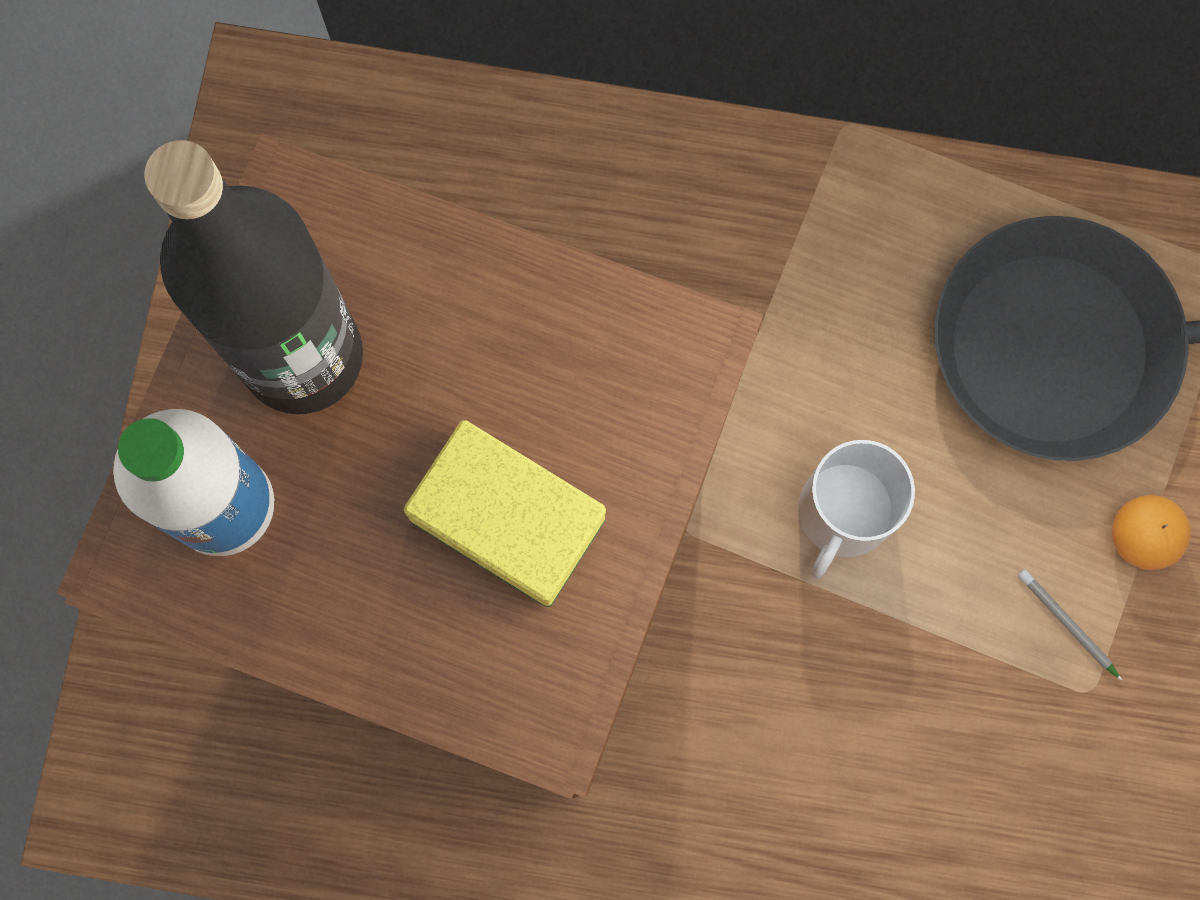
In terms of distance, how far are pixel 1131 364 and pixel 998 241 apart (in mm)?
176

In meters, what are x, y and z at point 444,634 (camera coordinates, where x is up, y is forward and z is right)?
(-0.109, 0.970, -0.092)

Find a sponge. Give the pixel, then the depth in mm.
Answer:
(505, 513), 946 mm

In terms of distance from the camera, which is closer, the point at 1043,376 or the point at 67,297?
the point at 1043,376

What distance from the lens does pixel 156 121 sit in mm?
2294

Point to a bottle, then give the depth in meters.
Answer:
[193,482], 0.850 meters

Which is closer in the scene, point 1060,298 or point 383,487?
point 383,487

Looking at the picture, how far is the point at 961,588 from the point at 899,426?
165 millimetres

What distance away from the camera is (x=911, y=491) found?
4.789 feet

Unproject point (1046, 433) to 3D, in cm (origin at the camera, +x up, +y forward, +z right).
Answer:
(1.6, 157.4, 42.8)

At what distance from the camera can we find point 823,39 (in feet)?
6.495

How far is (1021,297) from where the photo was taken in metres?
1.601

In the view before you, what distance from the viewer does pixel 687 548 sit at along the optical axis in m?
1.555

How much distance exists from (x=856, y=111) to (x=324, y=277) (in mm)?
1431

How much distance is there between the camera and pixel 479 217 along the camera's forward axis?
102.3cm

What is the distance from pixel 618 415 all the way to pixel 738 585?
58.3 cm

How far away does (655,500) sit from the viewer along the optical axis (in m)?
0.987

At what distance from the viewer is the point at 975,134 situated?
2170 mm

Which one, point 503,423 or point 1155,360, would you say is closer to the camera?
point 503,423
